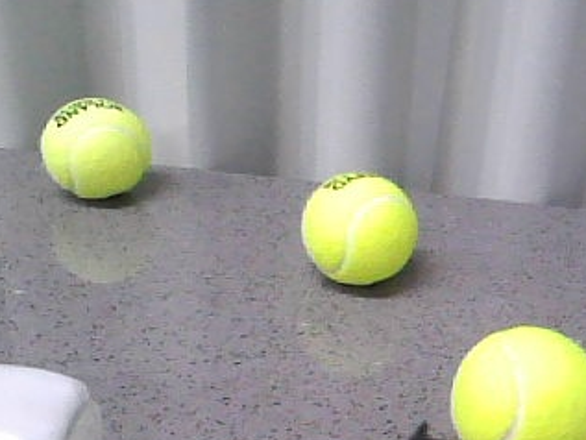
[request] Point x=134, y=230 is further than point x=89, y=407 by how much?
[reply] 0.268 m
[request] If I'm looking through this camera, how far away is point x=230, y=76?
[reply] 0.681 m
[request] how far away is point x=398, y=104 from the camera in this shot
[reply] 0.668 m
